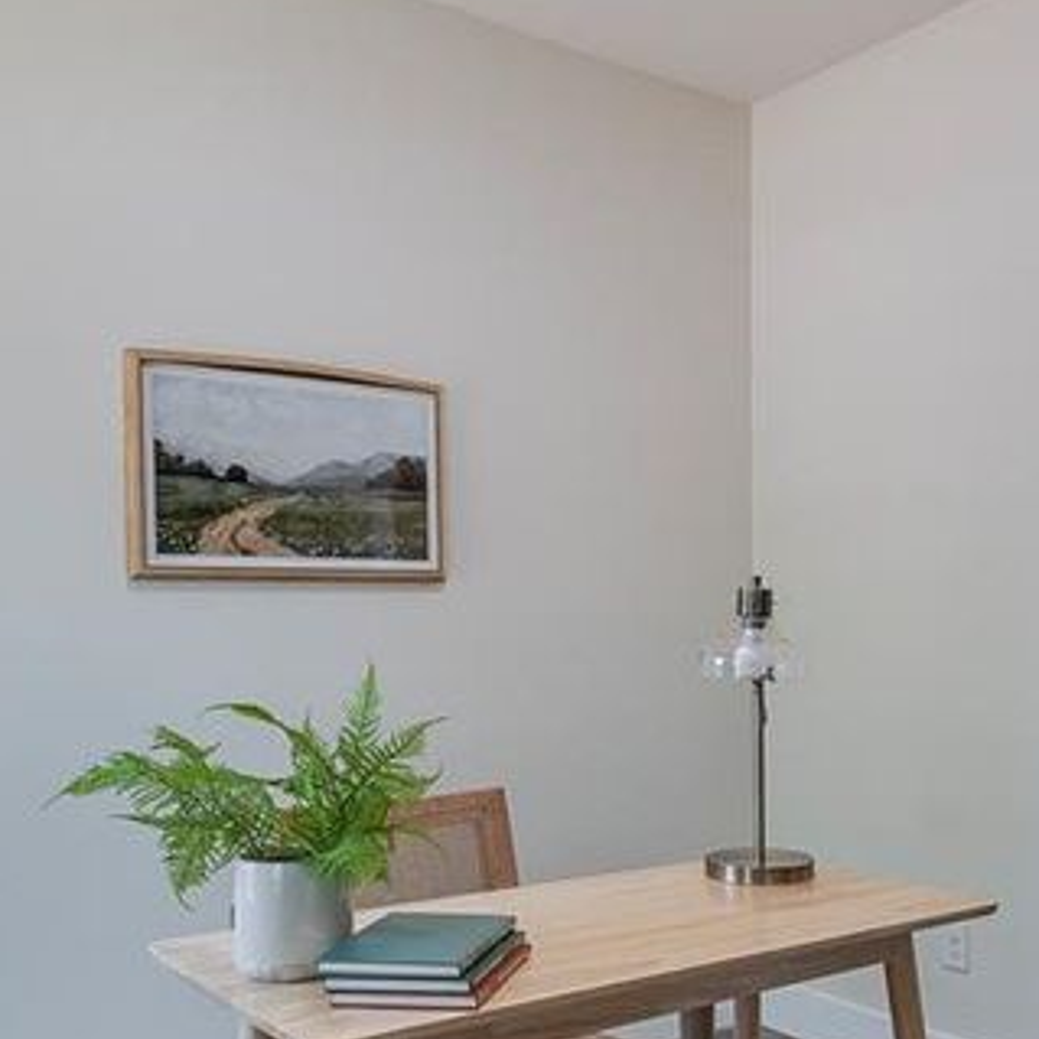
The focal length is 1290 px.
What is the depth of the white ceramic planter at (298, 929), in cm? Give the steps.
Edge pixels: (290, 861), (290, 982)
Physical size: about 15.7 cm
Apparent size = 982 - 861 = 121 px
Depth = focal length * physical size / apparent size = 1290 * 15.7 / 121 = 167.4 cm
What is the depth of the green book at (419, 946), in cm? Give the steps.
Edge pixels: (332, 946), (508, 946)
Physical size: about 22.8 cm
Apparent size = 508 - 332 = 176 px
Depth = focal length * physical size / apparent size = 1290 * 22.8 / 176 = 167.1 cm
